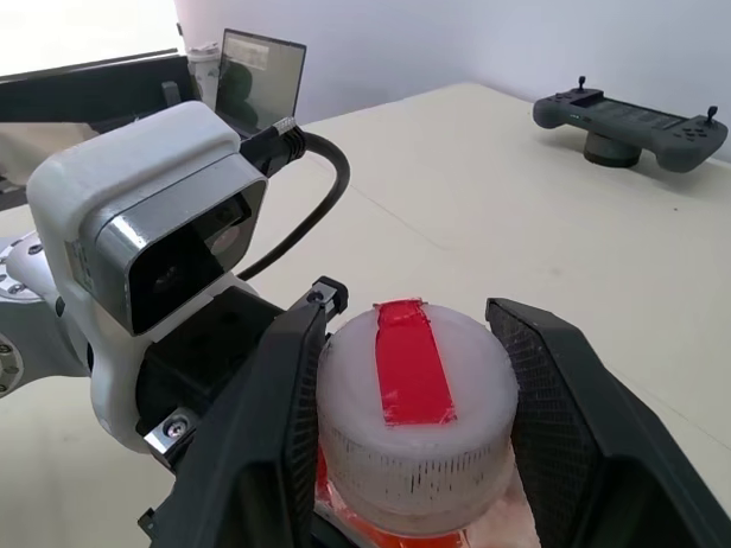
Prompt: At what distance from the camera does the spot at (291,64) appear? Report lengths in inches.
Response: 38.6in

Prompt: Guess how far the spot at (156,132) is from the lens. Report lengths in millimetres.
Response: 106mm

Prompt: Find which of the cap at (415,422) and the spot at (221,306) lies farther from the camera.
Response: the spot at (221,306)

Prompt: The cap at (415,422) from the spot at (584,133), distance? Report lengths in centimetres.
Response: 69.3cm

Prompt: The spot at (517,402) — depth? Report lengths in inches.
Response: 3.3in

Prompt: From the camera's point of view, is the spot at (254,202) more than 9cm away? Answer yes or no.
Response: yes

